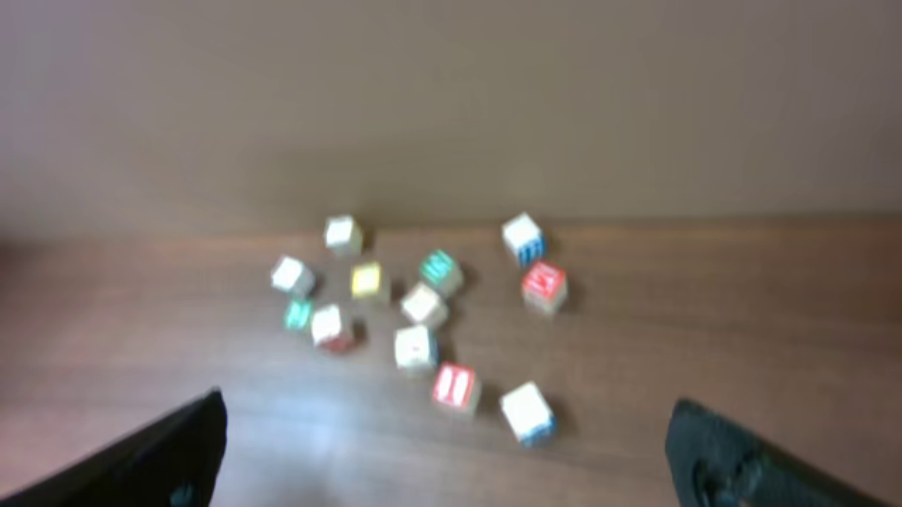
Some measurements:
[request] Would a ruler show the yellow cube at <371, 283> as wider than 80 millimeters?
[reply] no
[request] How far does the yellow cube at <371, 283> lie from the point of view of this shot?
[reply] 46.6 centimeters
